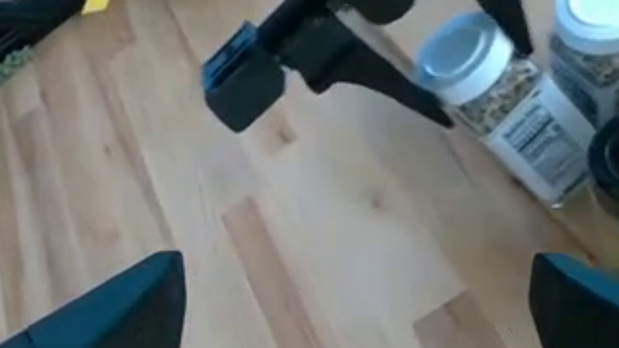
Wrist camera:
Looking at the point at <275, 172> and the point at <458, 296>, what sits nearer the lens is the point at <458, 296>.
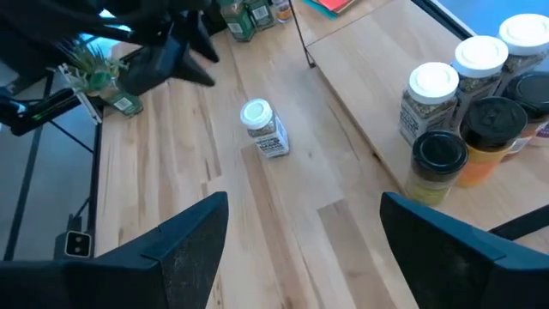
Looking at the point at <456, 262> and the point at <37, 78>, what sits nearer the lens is the point at <456, 262>.
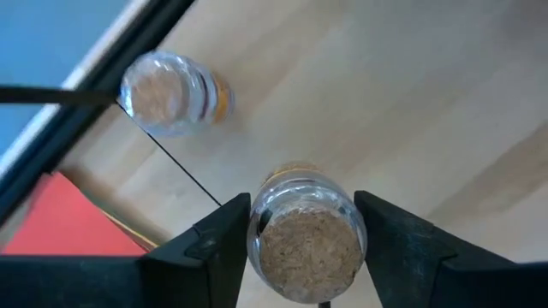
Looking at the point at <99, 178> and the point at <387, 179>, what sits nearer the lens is the point at <387, 179>.
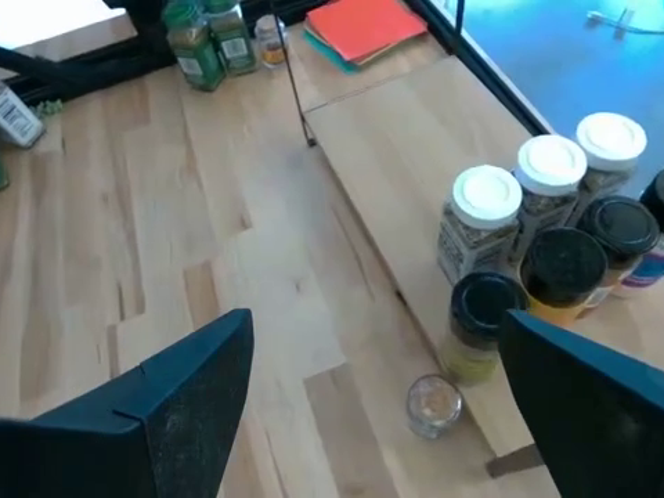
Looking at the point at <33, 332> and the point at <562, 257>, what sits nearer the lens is the point at <562, 257>.
